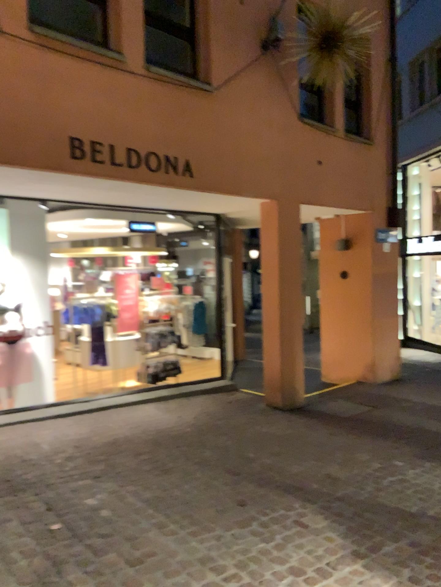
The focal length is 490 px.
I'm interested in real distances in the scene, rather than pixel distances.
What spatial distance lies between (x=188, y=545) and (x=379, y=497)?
5.13 feet

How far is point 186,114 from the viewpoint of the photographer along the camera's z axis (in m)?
4.88

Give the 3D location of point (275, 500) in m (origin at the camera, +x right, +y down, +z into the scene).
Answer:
(0.39, 1.49, 3.45)

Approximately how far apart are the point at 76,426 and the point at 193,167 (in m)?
2.83

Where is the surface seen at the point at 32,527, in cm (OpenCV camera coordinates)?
(-110, 142, 290)

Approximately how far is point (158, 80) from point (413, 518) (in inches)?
165

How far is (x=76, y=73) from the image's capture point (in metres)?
4.00

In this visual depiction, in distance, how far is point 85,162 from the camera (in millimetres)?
4078

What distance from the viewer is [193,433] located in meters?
4.88

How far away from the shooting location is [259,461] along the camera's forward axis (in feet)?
13.8

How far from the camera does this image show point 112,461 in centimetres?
402

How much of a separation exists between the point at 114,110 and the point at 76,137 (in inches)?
19.5

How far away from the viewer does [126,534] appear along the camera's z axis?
287cm

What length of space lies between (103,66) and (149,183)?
104 cm

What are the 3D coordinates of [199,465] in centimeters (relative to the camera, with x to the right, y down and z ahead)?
(-16, 146, 402)

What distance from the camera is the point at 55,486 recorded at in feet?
11.4

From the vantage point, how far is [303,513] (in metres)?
3.26
